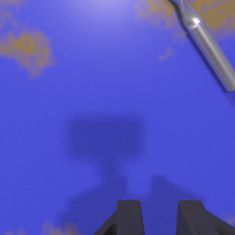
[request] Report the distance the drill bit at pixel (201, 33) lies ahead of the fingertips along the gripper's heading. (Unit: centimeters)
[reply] 5.6cm
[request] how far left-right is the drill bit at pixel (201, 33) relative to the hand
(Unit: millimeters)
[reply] Right 30mm
